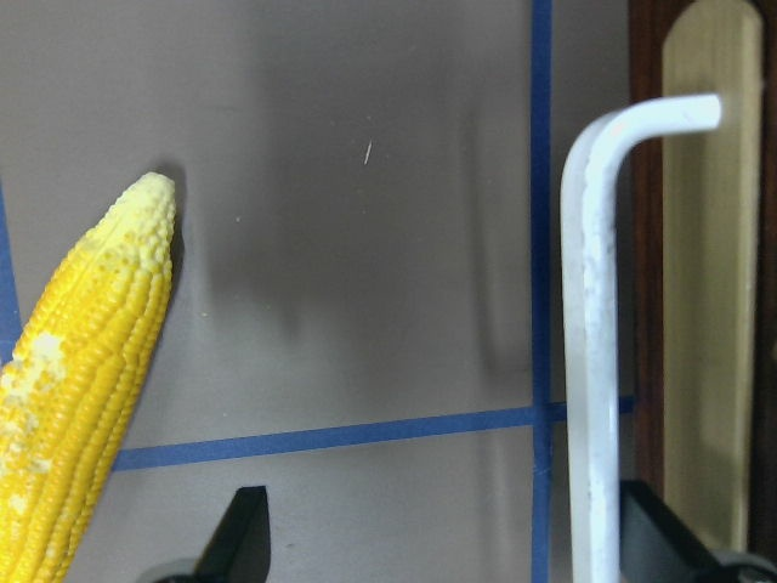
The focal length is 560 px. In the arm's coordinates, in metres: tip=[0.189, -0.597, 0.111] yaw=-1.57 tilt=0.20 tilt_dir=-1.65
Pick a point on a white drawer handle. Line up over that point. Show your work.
White drawer handle: pixel (589, 363)
Going straight down, the gripper lands at: (373, 383)
Gap right in the picture ≈ 0.028 m
Gap up in the picture ≈ 0.044 m
Picture right, in the arm's axes = (cos(yaw), sin(yaw)) = (cos(-1.57), sin(-1.57)) = (0.001, -1.000)
Picture up, in the arm's axes = (-sin(yaw), cos(yaw)) = (1.000, 0.001)
Move = gap right * picture right + gap up * picture up = 0.028 * (0.001, -1.000) + 0.044 * (1.000, 0.001) = (0.044, -0.028) m
New position = tip + move = (0.189, -0.597) + (0.044, -0.028) = (0.233, -0.625) m
Distance to move = sqrt(0.044^2 + (-0.028)^2) = 0.052 m
Already lined up (within 0.02 m)? 0.052 >= 0.02, so no
